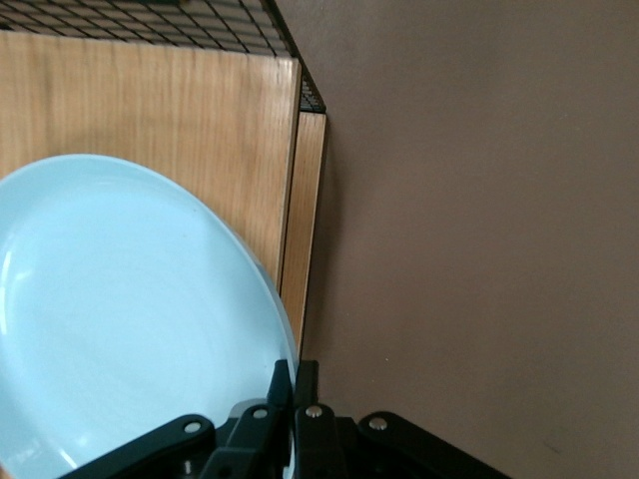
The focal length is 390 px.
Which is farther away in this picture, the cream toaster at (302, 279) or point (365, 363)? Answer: Can't see any cream toaster
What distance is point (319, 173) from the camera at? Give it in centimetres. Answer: 31.4 cm
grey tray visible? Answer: No
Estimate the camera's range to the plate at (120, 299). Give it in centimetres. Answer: 17.5 cm
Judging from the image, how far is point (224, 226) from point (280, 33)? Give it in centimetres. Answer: 7.6 cm
